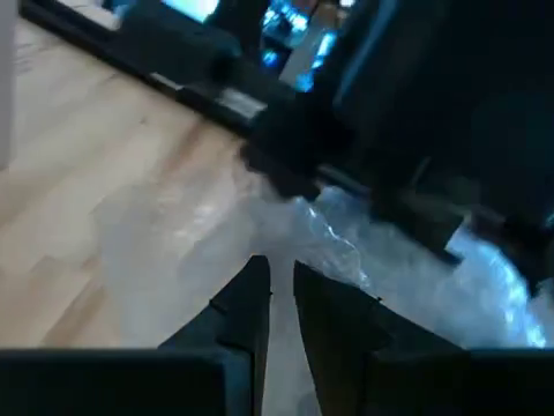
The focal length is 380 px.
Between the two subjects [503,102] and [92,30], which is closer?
[503,102]

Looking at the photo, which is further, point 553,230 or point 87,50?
point 87,50

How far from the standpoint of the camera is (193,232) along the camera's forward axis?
1.329 ft

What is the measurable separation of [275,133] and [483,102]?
5.6 centimetres

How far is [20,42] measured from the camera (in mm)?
509

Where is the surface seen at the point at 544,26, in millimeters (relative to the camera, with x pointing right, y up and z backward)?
(48, 33, -70)

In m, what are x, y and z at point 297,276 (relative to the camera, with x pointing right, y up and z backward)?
(0.005, -0.019, -0.103)

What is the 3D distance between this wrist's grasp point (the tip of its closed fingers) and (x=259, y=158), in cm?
3.8

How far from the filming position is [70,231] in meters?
0.335

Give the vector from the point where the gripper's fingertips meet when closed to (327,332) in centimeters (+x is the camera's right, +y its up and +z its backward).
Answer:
(0.8, -0.6, 3.0)

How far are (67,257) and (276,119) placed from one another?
280mm

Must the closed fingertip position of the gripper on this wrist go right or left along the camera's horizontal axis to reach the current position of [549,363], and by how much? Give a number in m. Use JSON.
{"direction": "right", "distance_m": 0.023}

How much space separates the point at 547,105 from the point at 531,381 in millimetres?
62

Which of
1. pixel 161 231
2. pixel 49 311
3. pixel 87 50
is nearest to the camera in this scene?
pixel 49 311

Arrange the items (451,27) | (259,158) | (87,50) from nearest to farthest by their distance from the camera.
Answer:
(451,27)
(259,158)
(87,50)

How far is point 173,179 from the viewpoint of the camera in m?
0.451

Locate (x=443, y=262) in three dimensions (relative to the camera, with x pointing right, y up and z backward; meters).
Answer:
(0.052, -0.017, -0.121)

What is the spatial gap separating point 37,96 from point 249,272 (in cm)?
48.5

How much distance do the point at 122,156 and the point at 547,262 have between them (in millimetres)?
425

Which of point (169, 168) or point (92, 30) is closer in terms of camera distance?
point (169, 168)

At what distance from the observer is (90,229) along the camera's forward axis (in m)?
0.346

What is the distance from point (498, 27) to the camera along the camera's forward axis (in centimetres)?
7.3

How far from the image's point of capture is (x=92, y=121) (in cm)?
46.0

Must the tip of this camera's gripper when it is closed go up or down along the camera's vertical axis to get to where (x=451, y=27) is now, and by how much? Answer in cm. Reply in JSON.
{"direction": "up", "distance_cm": 5.6}

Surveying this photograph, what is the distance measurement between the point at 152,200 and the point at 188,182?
2.49 inches

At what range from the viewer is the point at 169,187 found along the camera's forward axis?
437 mm

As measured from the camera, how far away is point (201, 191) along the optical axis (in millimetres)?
460
